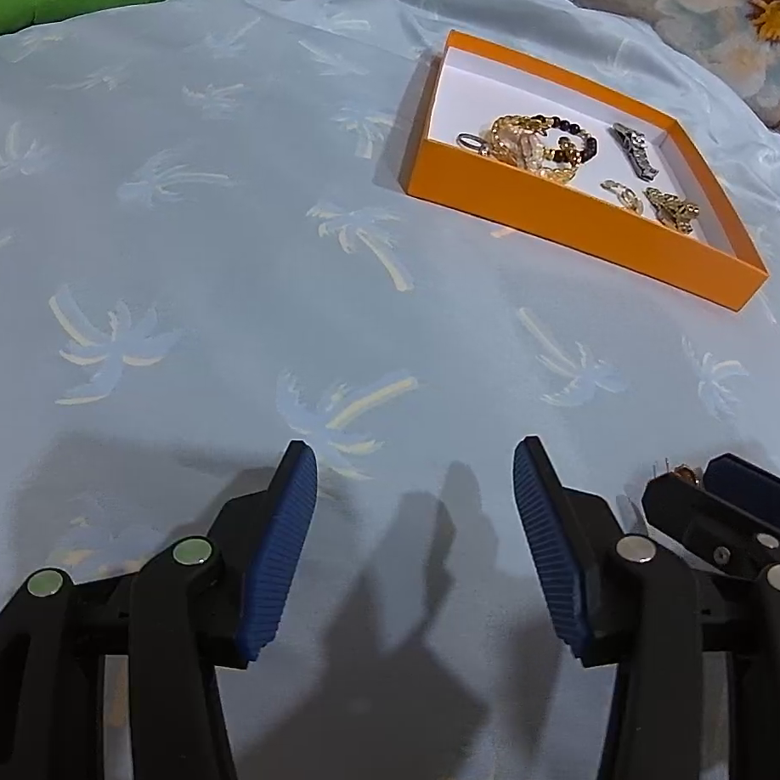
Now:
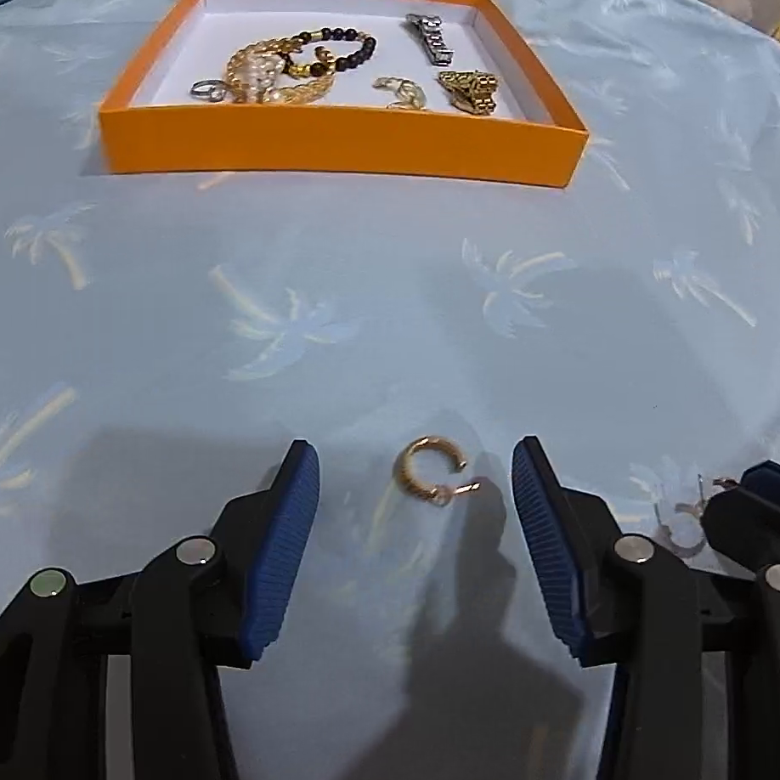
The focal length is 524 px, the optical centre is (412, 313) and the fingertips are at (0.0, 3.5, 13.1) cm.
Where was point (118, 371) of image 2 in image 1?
[453, 373]
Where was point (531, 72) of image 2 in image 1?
[719, 208]
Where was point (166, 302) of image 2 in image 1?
[485, 326]
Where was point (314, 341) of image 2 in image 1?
[601, 387]
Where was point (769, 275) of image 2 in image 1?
out of view
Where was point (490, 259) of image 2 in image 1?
[699, 355]
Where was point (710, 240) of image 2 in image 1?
out of view
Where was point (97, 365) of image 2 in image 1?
[429, 363]
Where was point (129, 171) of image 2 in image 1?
[424, 197]
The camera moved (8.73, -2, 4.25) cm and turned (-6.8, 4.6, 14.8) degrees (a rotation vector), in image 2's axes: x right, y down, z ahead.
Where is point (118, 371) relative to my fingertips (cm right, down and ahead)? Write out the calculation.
Match in image 1: (453, 373)
Lens distortion: too large to triangulate
Depth ≈ 13.5 cm
Right of the camera ≈ -8.6 cm
Down from the camera ≈ 1.7 cm
From the fingertips = (right, down, depth) - fingertips = (-8.6, 1.7, 13.5) - (0.0, 3.5, 13.1) = (-8.6, -1.8, 0.4) cm
Would the fingertips close on that exact spot? no
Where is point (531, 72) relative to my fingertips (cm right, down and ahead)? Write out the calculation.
Match in image 1: (719, 208)
Lens distortion: too large to triangulate
Depth ≈ 26.2 cm
Right of the camera ≈ 6.6 cm
Down from the camera ≈ -13.3 cm
From the fingertips = (right, down, depth) - fingertips = (6.6, -13.3, 26.2) - (0.0, 3.5, 13.1) = (6.6, -16.8, 13.1) cm
Would the fingertips close on that exact spot? no
